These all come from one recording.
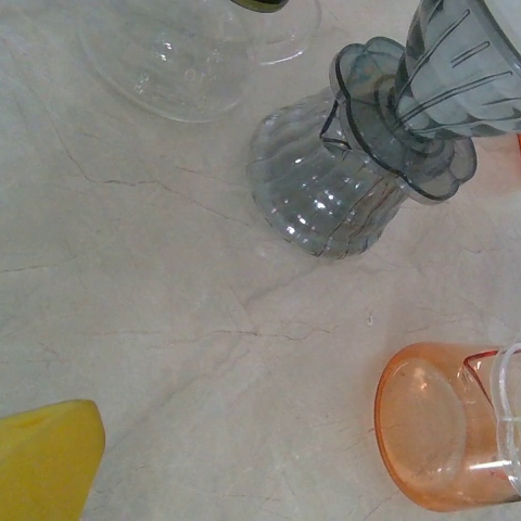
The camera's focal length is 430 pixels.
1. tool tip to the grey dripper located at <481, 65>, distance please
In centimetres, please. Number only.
13.2
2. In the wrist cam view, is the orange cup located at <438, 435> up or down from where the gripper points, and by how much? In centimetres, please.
16.3 down
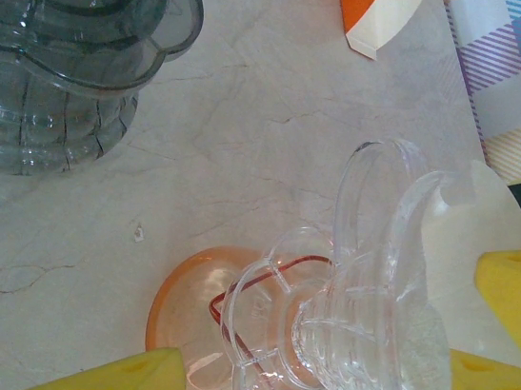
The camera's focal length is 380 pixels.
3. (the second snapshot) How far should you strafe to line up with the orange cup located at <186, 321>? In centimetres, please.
6.7 left
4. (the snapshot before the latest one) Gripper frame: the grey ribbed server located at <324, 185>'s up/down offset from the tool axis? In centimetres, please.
0.8 up
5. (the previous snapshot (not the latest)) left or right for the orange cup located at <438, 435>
right
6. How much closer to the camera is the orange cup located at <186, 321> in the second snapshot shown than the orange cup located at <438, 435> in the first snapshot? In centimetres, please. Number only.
7.2
